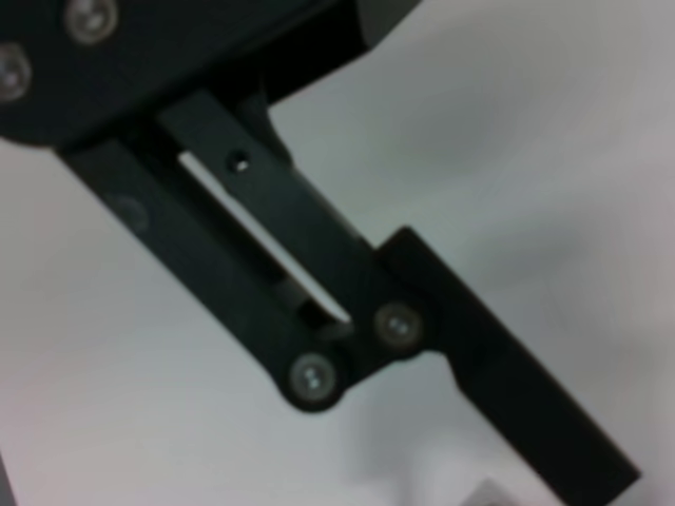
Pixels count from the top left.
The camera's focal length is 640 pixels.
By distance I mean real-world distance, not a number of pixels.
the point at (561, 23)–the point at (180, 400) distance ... 0.169 metres
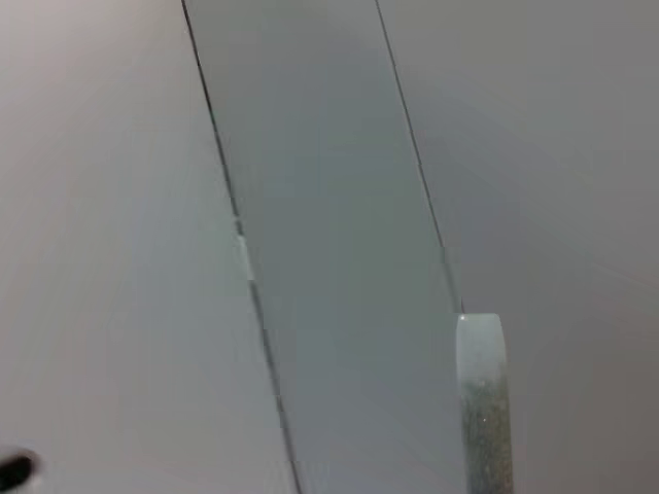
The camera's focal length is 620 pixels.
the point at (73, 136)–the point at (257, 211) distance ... 0.264 metres
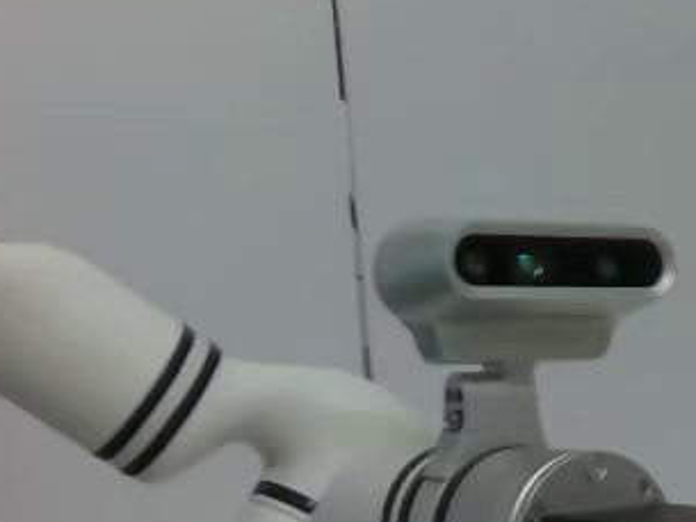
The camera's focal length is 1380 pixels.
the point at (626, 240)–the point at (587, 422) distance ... 0.450 metres
